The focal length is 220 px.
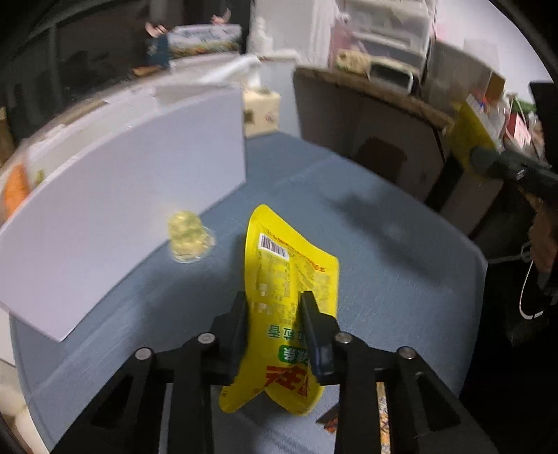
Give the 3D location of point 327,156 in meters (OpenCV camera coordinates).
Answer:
(0.084, -0.136, 0.318)

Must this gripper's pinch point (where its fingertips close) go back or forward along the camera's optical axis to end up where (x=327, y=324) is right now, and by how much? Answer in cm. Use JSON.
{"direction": "back", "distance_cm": 3.9}

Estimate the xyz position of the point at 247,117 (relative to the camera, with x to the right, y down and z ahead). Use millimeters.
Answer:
(-45, -204, 307)

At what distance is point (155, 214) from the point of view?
0.551 ft

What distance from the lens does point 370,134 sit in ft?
3.414

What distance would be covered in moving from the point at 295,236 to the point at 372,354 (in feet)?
0.329

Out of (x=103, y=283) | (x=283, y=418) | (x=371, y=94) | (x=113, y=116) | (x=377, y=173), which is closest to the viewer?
(x=283, y=418)

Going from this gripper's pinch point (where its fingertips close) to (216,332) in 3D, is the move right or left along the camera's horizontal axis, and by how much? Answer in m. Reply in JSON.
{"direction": "left", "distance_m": 0.025}

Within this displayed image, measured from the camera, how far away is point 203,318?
0.153 m

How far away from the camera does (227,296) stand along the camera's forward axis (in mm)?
166

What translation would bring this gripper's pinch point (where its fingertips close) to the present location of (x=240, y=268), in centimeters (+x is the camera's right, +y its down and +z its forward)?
(-3.0, -1.2, 5.3)

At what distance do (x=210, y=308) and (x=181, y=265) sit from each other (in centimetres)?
5.2

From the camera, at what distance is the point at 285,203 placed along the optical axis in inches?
9.40

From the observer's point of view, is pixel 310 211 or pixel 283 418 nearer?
pixel 283 418

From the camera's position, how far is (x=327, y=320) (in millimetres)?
95

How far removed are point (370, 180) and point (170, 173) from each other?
266mm

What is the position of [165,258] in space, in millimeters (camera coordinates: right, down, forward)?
(-104, 16, 184)

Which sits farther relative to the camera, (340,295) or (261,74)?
(261,74)

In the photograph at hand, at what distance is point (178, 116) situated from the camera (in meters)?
0.133

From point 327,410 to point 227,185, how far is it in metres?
0.237

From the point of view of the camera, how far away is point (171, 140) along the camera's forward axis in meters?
0.142

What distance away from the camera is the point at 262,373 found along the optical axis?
0.091 metres

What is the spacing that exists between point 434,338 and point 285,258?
0.162 meters

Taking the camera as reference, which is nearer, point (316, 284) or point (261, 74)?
point (316, 284)

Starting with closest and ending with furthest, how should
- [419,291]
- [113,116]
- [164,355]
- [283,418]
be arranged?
[164,355] < [283,418] < [419,291] < [113,116]

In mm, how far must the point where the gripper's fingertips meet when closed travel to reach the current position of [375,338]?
94

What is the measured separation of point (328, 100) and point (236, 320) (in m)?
0.899
